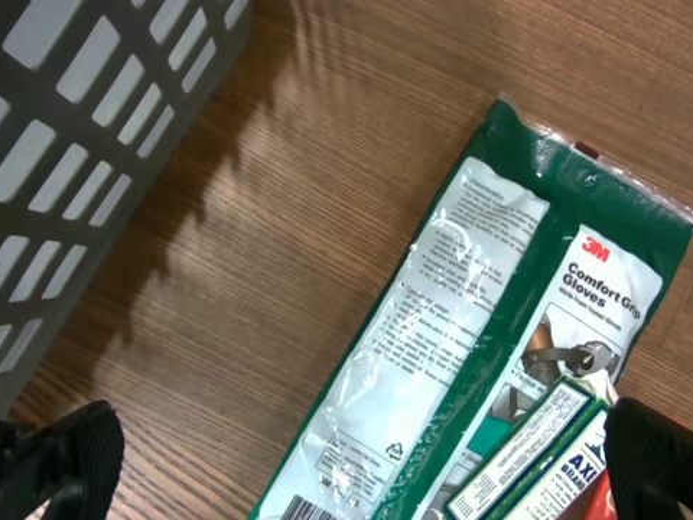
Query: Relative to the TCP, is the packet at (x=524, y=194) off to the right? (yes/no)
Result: Yes.
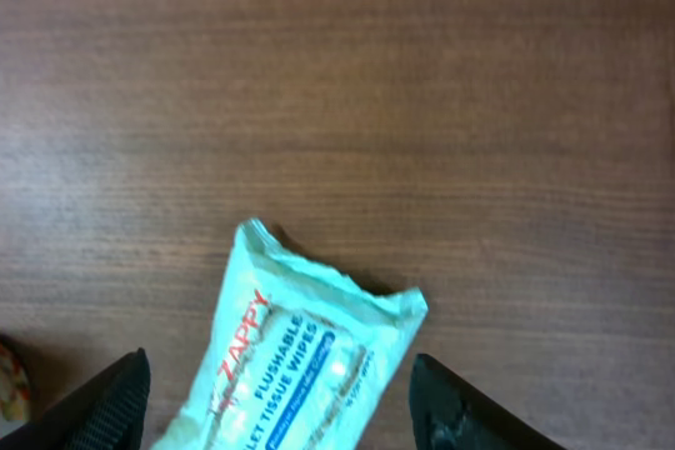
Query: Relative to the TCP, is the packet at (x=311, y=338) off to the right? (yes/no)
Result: Yes.
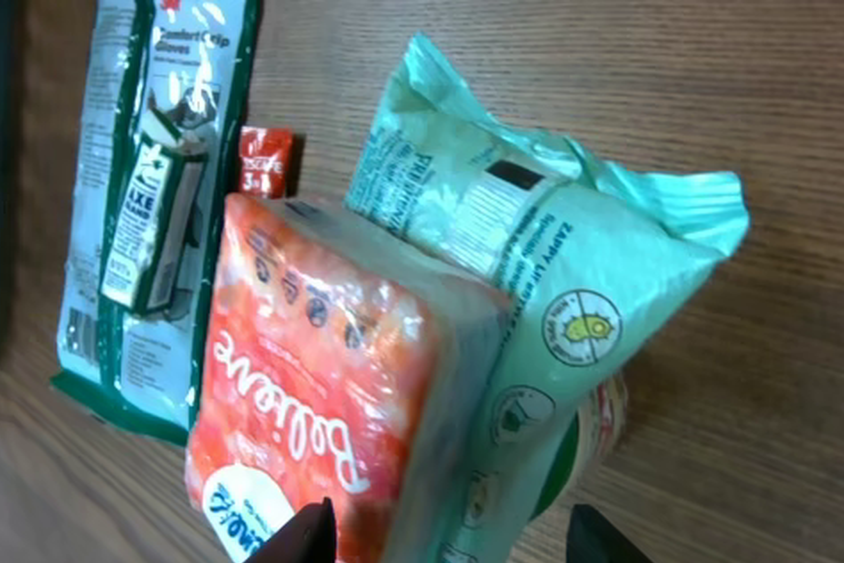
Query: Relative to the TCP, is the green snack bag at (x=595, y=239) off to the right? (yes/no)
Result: Yes.
